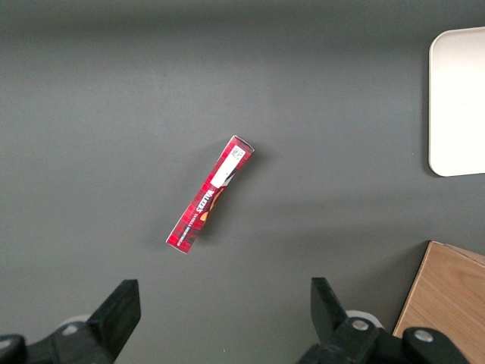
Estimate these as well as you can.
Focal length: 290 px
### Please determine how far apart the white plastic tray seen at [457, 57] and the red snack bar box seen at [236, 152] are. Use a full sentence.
The straight-line distance between the white plastic tray seen at [457, 57] and the red snack bar box seen at [236, 152] is 445 mm.

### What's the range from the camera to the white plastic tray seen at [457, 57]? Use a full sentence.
Along the camera's viewing axis, the white plastic tray seen at [457, 57] is 535 mm out.

